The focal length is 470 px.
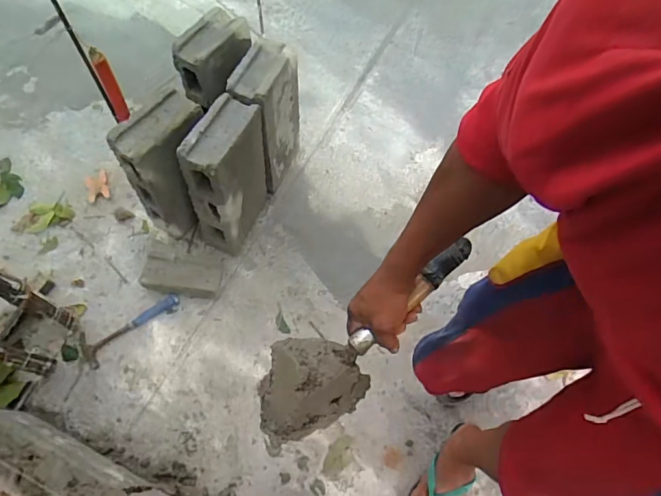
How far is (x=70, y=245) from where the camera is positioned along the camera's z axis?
1393 mm

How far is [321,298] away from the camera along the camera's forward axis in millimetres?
1321

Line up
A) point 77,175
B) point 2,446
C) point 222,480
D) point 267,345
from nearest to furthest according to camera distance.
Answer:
1. point 2,446
2. point 222,480
3. point 267,345
4. point 77,175

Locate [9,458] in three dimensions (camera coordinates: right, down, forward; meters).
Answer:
(-0.615, 0.402, 0.909)

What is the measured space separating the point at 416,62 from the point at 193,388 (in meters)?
1.328

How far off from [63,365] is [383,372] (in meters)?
0.830

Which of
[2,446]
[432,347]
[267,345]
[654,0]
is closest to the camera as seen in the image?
[654,0]

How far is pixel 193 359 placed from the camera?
1.246 m

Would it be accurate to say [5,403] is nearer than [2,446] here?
No

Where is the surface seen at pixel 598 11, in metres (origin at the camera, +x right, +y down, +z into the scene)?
(0.128, -0.113, 0.227)

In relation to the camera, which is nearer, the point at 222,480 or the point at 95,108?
the point at 222,480

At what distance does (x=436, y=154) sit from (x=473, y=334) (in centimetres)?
98.2

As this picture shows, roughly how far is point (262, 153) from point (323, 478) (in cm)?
81.7

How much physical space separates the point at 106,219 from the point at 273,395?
1.037 metres

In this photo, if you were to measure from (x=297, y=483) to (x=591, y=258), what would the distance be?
102.8 cm

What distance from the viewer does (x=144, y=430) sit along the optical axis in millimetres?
1172

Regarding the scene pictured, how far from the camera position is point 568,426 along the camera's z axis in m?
0.660

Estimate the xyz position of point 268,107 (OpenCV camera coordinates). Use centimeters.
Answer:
(-15.1, -34.1, 115.2)

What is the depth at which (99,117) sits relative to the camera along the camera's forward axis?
5.213 ft

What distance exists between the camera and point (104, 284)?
4.386ft

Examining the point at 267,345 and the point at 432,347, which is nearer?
the point at 432,347

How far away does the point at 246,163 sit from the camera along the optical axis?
3.812 ft

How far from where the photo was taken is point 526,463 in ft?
2.287
